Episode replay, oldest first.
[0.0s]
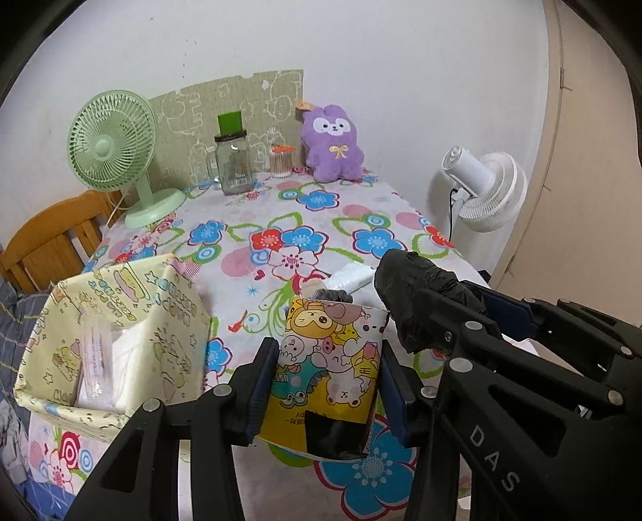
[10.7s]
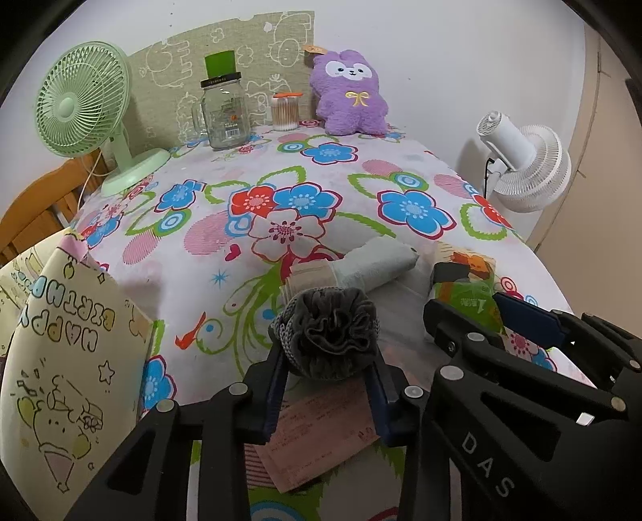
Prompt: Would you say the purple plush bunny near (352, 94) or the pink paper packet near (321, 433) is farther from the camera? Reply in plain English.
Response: Farther: the purple plush bunny

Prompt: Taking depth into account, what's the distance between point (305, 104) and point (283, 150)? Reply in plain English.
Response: Close to 222 mm.

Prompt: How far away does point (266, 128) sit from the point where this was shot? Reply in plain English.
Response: Estimated at 448 mm.

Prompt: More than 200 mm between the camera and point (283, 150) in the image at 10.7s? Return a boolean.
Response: true

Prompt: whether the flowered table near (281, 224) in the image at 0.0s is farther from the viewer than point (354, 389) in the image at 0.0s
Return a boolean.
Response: true

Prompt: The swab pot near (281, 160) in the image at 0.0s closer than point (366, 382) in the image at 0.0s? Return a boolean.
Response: false

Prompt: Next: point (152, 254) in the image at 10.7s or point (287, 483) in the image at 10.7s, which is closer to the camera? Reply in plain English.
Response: Looks like point (287, 483) in the image at 10.7s.

